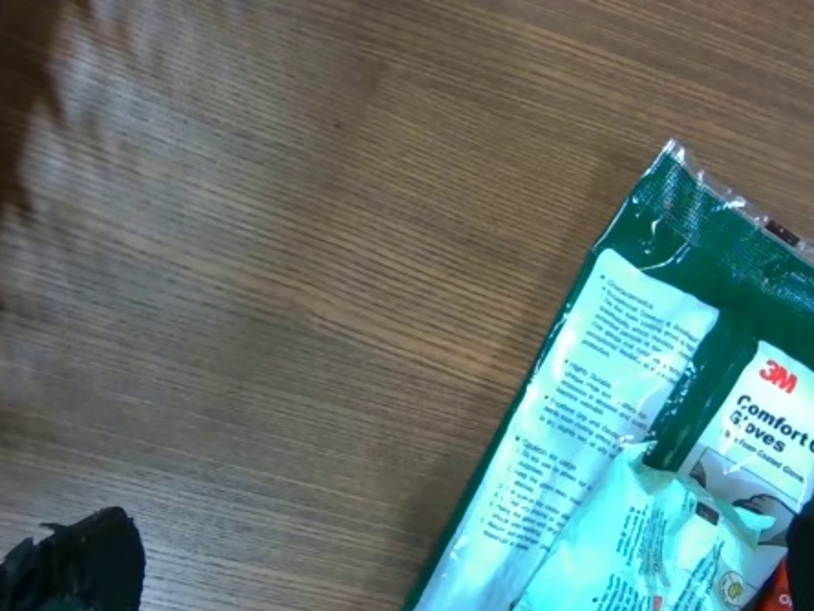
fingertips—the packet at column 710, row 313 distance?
16.5 cm from the fingertips.
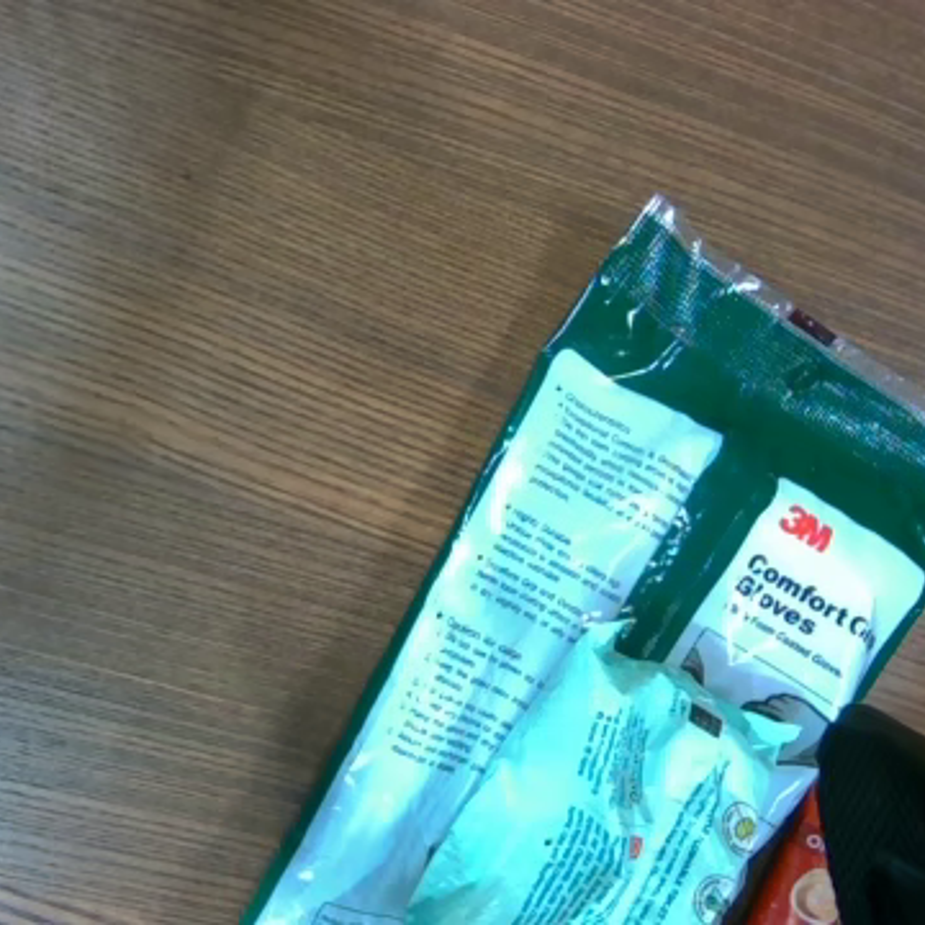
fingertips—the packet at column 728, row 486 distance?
16.6 cm from the fingertips.
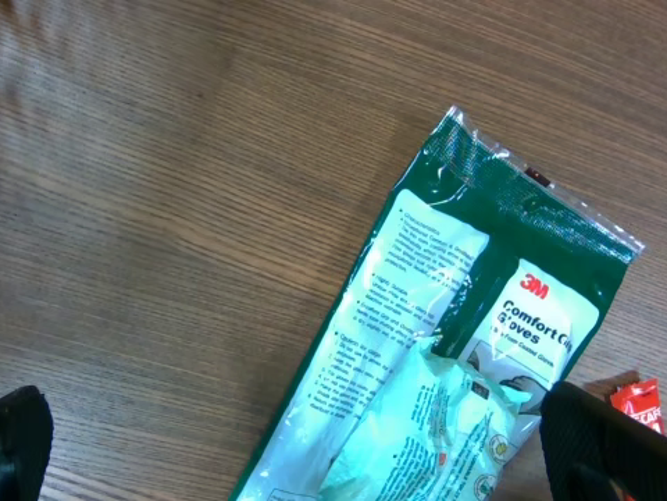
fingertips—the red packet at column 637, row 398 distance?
25.6 cm from the fingertips.
